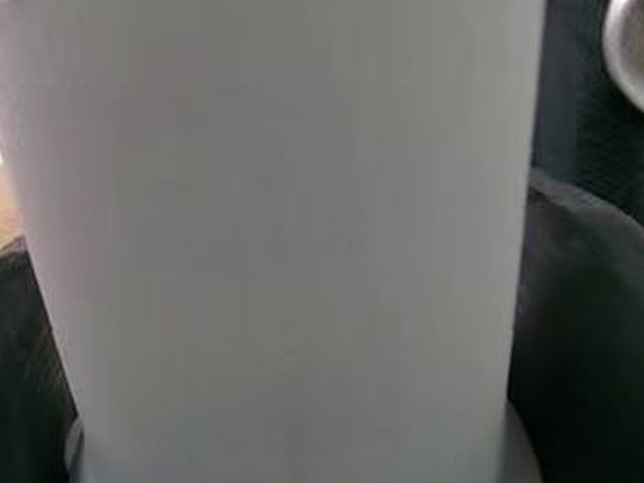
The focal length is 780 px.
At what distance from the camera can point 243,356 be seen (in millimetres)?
55

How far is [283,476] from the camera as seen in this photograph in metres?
0.06

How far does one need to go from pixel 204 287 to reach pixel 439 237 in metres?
0.02

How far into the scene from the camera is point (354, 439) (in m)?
0.06

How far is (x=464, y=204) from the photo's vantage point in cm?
5.4

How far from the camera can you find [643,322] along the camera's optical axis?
62mm

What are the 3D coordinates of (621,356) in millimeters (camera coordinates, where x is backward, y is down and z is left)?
(-61, 8, -21)

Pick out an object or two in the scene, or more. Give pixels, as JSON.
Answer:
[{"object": "leg", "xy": [248, 99]}]

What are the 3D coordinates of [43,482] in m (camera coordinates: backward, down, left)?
(-0.061, 0.019, 0.022)

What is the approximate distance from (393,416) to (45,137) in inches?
1.24

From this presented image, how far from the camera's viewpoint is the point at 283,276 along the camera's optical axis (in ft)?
0.17

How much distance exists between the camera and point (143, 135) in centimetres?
5.0

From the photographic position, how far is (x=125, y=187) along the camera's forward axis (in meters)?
0.05
